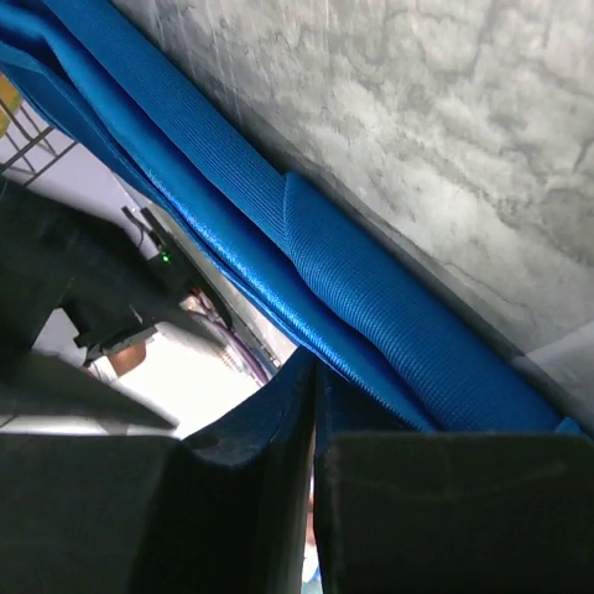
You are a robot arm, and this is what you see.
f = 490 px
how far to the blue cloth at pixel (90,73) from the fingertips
About 97 millimeters

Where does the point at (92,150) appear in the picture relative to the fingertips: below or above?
Above

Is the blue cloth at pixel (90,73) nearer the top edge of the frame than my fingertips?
Yes

